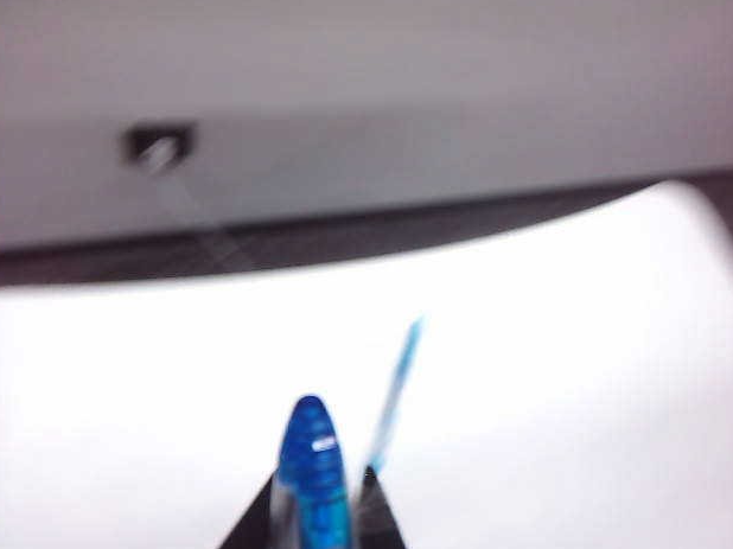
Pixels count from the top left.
Query: What's the camera-distance offset of pixel (6, 231) beyond pixel (531, 496)? In centimetres, please. Reply in plain English.
Result: Looks like 49.6 cm.
